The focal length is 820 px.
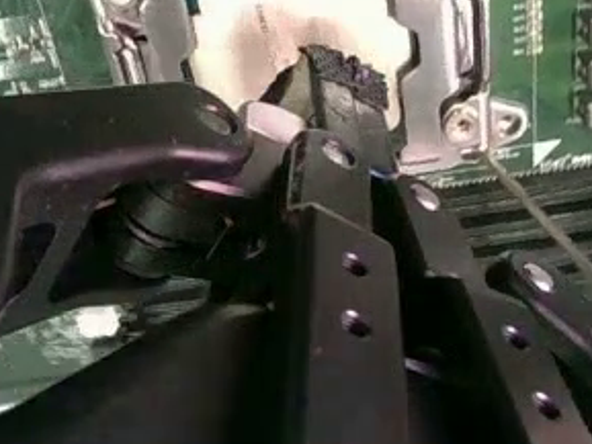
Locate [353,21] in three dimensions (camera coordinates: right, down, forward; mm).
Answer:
(12, -42, 169)

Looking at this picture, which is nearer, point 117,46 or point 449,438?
point 449,438

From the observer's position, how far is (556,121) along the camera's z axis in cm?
19.5

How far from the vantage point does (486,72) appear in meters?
0.179

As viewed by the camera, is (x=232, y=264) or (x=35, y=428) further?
(x=232, y=264)

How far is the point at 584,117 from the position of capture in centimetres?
19.1

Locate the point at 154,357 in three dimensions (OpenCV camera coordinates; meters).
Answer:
(-0.013, 0.012, 0.077)

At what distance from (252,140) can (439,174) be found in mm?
92

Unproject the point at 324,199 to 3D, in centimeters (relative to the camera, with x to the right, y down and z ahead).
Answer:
(0.4, -0.3, 10.8)

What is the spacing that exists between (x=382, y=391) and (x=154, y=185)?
4.3cm

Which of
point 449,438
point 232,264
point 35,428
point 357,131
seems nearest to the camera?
point 35,428

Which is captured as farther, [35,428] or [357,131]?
[357,131]

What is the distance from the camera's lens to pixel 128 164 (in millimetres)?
96

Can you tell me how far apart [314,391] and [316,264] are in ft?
0.067

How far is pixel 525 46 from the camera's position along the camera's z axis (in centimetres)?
18.3

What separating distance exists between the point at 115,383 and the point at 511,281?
66 millimetres

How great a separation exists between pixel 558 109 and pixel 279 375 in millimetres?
140

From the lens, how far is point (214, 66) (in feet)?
0.572

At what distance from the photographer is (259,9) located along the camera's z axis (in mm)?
166

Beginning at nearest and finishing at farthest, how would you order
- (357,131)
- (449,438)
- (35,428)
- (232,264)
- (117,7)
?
(35,428), (449,438), (232,264), (357,131), (117,7)

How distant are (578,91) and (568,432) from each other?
0.124m

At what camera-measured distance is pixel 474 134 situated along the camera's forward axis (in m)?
0.189

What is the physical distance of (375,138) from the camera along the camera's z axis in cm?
14.1
